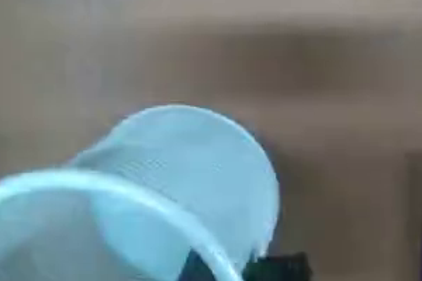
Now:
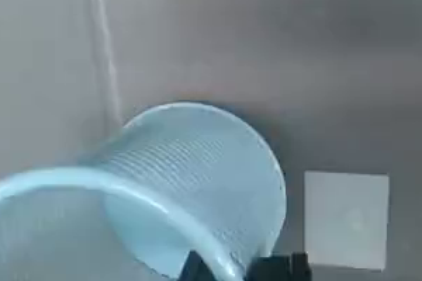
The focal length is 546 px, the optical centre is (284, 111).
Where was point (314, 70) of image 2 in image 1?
out of view
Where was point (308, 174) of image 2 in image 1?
out of view
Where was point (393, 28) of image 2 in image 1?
out of view
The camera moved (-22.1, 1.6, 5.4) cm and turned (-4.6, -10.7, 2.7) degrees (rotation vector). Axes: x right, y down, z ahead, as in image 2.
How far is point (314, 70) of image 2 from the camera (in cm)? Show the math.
In image 1: out of view, so can't triangulate
Depth ~ 22.0 cm
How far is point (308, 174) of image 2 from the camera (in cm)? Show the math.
In image 1: out of view, so can't triangulate
Depth ~ 23.4 cm
